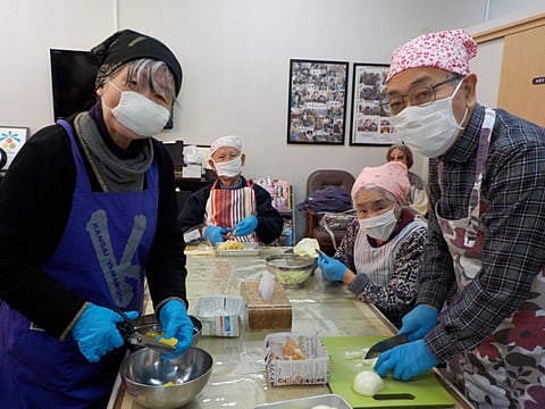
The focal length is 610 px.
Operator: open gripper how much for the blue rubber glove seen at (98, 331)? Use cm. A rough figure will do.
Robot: 10 centimeters
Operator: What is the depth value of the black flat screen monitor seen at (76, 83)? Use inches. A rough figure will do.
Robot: 154 inches
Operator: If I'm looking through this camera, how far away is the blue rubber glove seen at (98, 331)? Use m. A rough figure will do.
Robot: 1.25 meters
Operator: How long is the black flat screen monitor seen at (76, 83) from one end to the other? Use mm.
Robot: 886 millimeters
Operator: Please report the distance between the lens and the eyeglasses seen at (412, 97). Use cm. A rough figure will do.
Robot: 138 centimeters
